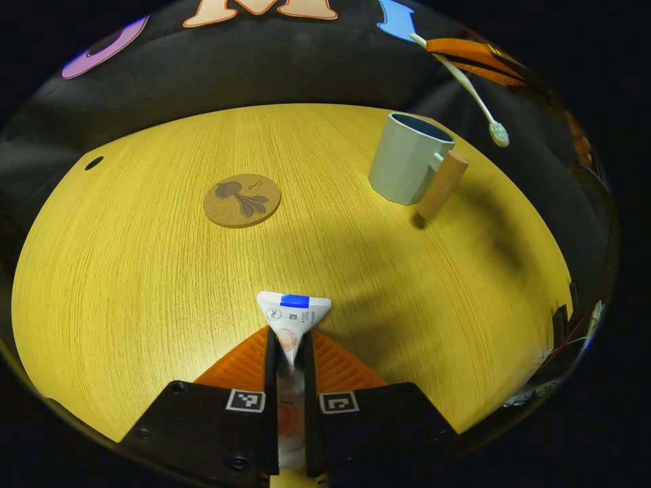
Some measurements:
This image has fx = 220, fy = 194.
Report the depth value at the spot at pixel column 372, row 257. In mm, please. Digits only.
198
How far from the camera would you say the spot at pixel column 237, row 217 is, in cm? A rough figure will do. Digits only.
20
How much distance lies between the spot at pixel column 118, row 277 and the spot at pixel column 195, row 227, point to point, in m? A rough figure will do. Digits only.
0.10
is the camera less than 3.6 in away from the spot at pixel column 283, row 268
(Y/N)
N
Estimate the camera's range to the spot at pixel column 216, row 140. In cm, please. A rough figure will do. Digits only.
29
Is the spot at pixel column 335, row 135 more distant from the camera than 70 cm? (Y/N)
N
